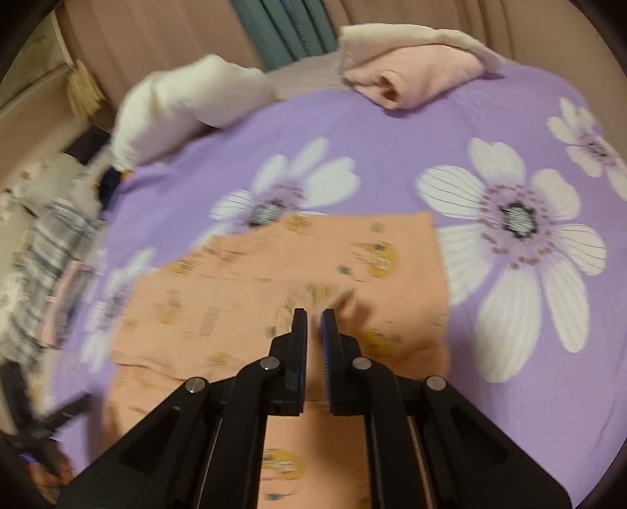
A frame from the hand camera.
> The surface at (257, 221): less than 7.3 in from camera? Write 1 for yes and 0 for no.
0
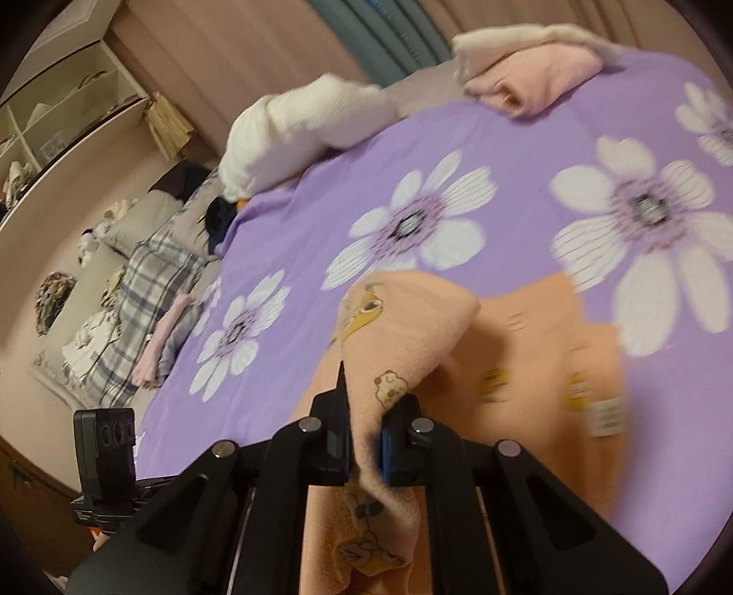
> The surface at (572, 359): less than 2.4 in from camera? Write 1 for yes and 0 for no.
0
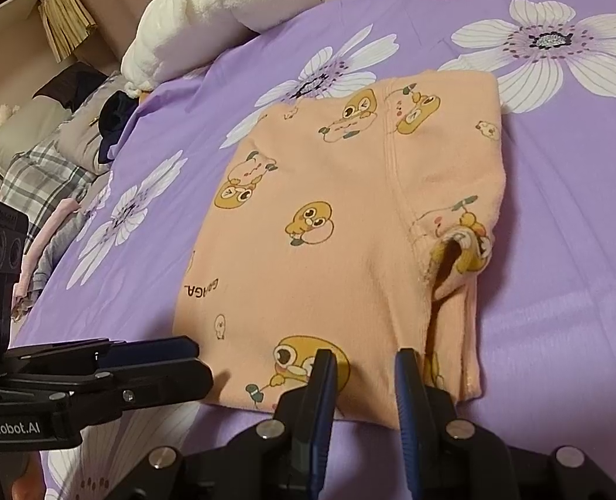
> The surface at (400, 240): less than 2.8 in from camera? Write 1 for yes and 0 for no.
0
